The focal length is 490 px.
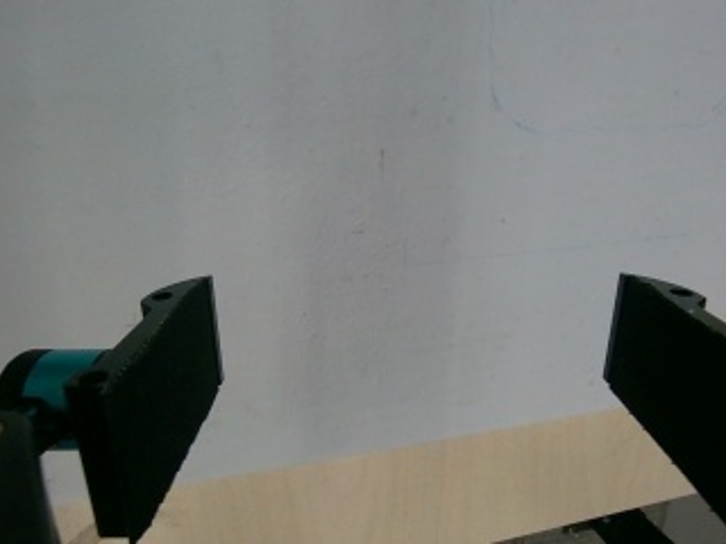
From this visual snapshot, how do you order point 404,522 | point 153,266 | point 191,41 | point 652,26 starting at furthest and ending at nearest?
point 404,522 → point 652,26 → point 153,266 → point 191,41

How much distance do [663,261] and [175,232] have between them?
31.2cm

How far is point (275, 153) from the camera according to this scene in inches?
10.08

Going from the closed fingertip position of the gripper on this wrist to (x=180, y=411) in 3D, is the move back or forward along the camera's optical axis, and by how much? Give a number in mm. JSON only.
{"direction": "back", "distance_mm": 29}

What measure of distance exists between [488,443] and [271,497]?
15.4cm

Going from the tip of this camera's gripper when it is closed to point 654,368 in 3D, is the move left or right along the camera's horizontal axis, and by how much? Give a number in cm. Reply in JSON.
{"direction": "right", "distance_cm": 4.6}

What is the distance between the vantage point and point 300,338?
28.6 centimetres

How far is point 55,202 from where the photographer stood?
0.24 m

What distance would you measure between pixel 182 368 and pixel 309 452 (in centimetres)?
24.1

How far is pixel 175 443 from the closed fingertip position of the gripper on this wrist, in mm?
55

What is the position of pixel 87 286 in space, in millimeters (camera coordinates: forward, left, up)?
(251, 141, -8)

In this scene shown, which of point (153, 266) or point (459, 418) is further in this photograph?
point (459, 418)

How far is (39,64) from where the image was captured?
8.71 inches

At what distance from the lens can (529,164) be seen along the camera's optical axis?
292 millimetres

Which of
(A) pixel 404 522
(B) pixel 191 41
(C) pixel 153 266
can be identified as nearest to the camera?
(B) pixel 191 41

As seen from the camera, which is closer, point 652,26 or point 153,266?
point 153,266

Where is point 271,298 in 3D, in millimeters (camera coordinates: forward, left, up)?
(276, 51, -15)

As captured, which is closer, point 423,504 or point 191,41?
point 191,41

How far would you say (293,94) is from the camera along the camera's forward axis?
0.822 ft

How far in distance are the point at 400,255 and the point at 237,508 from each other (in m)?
0.19

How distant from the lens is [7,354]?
9.85 inches

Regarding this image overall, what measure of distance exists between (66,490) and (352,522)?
0.18 metres

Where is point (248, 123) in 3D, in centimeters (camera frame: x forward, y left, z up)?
(24.9, 5.8, 7.5)

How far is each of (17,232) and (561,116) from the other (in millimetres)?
298

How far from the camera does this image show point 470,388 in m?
0.32

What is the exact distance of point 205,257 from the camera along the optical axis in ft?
0.86

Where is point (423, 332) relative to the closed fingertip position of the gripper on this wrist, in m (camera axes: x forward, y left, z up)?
(0.192, -0.029, -0.031)
